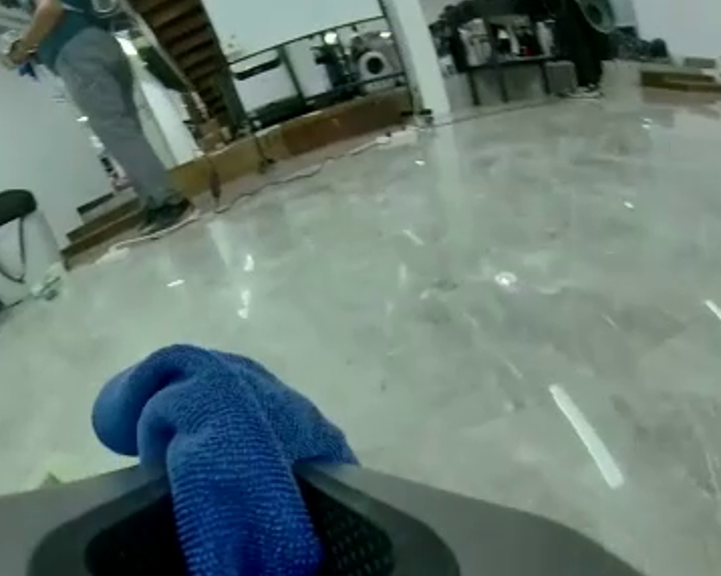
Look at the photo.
whats closer to the camera the blue cloth at (222, 466) or pixel (49, 303) Answer: blue cloth at (222, 466)
whats closer to the camera pixel (7, 270) or pixel (242, 496) Answer: pixel (242, 496)
whats closer to the camera pixel (180, 234) or pixel (311, 55) Answer: pixel (180, 234)
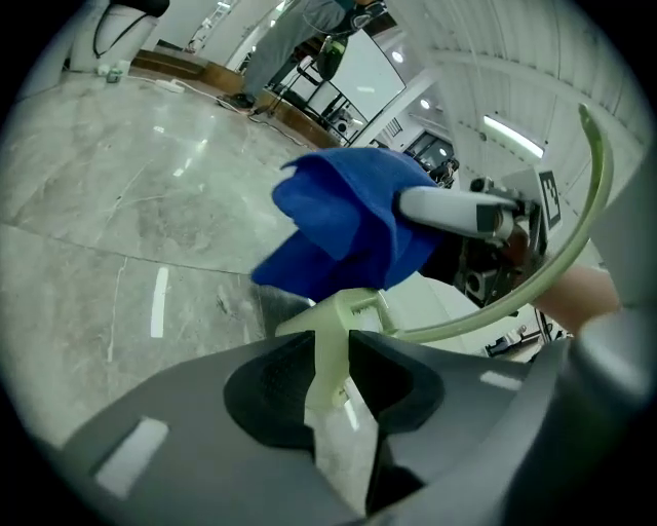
whats closer to the camera pixel (203, 331) or pixel (219, 153) Answer: pixel (203, 331)
whats closer to the camera pixel (301, 130) or pixel (424, 284) Answer: pixel (424, 284)
whats closer to the camera pixel (207, 151) or pixel (302, 142) Answer: pixel (207, 151)
